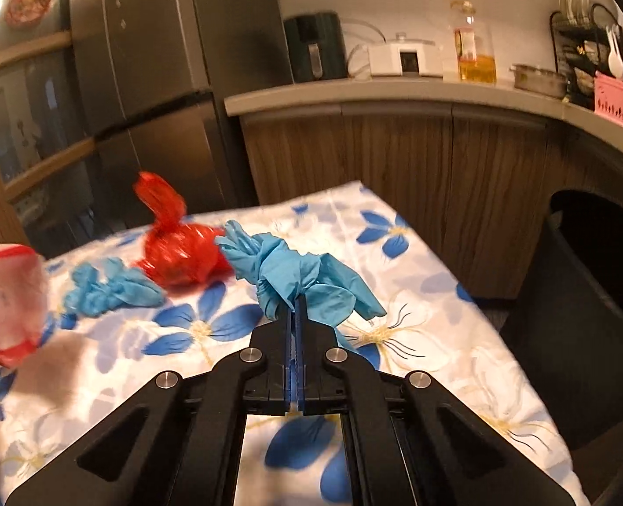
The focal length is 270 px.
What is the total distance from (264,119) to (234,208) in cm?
29.2

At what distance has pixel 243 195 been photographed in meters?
0.84

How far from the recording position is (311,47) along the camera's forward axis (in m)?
0.74

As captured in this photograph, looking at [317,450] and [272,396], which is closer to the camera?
[272,396]

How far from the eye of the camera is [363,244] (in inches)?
11.34

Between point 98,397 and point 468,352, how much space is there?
0.28m

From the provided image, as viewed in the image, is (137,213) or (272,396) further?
(137,213)

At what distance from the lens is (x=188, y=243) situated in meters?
0.21

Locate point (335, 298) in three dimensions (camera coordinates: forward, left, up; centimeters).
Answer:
(12.8, -1.1, -2.2)

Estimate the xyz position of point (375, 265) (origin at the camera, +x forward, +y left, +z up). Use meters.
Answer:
(0.258, -0.062, -0.013)

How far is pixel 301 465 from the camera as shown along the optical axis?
10.8 centimetres

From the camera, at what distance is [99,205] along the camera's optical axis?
0.98 metres

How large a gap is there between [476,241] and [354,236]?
61.1 centimetres

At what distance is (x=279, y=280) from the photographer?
0.12 meters

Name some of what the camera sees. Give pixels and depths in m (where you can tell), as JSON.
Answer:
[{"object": "red bag", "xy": [181, 251], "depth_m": 0.207}, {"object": "black bin", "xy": [594, 292]}, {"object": "floral cloth", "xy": [426, 308], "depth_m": 0.199}]

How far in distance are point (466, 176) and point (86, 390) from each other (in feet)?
2.71

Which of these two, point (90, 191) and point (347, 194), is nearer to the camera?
point (347, 194)

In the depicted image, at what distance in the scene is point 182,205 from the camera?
0.21m
